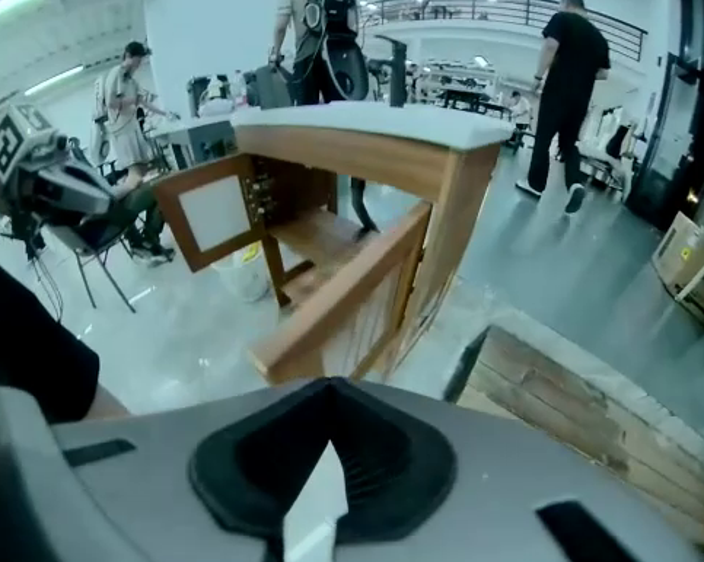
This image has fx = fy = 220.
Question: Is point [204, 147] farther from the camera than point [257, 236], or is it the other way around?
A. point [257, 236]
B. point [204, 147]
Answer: B

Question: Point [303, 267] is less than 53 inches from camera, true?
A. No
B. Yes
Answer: B

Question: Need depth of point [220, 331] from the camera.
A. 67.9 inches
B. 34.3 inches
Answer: B

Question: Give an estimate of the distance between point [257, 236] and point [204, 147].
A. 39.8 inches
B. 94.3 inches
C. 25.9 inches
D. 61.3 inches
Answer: C

